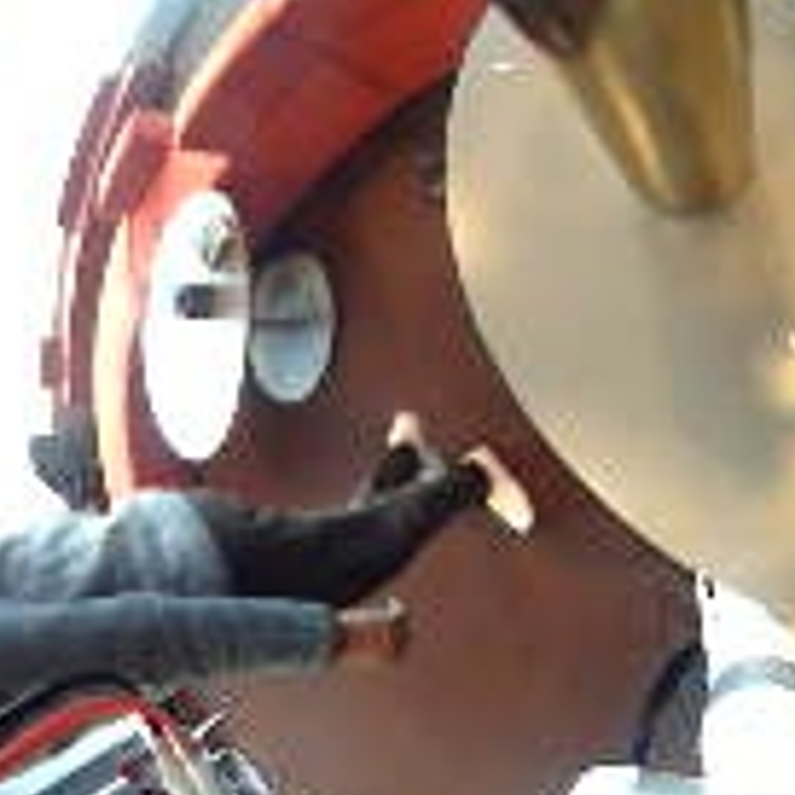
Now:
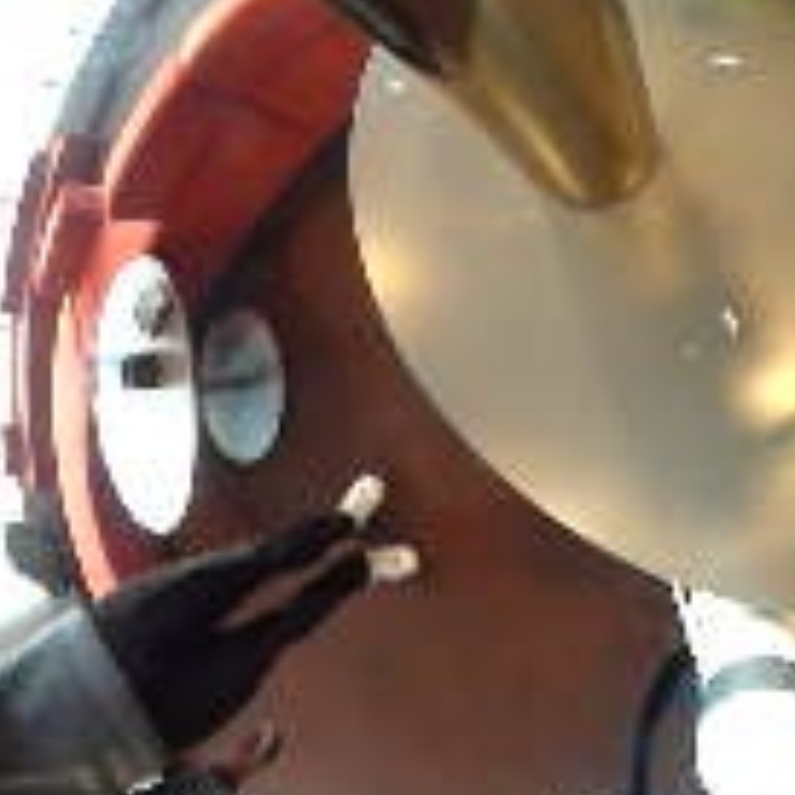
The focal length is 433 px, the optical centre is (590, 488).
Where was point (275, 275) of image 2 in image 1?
[335, 226]
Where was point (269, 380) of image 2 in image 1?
[319, 326]
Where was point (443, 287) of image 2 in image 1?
[527, 263]
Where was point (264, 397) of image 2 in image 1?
[311, 342]
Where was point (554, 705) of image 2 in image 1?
[551, 681]
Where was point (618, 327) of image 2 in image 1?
[687, 330]
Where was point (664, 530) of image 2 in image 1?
[701, 524]
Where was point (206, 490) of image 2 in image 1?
[244, 425]
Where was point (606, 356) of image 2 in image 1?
[672, 355]
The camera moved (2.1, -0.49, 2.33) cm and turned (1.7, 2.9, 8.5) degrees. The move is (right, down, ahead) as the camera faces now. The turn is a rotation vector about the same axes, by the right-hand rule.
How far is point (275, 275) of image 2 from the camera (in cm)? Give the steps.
In image 1: (335, 226)
Lens distortion: too large to triangulate
Depth by eye ≈ 132.7 cm
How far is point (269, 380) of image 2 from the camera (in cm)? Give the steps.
In image 1: (319, 326)
Lens distortion: too large to triangulate
Depth by eye ≈ 143.4 cm
